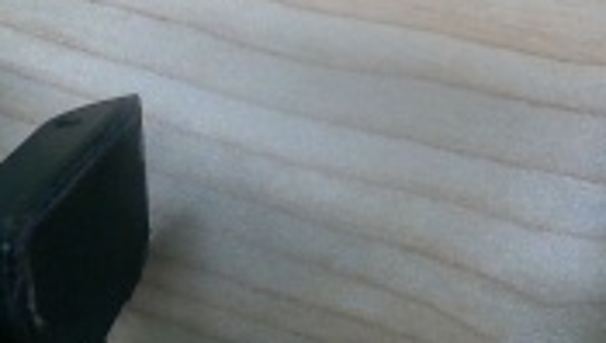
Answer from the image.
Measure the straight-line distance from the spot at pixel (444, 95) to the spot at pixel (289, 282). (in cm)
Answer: About 3.7 cm.
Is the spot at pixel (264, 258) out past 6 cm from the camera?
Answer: Yep.
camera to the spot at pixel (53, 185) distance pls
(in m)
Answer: About 0.071 m.
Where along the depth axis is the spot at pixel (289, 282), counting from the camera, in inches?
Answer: About 4.1 in.
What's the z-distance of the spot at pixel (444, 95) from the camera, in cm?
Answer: About 11.5 cm.
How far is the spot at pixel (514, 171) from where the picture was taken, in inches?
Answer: About 4.3 in.
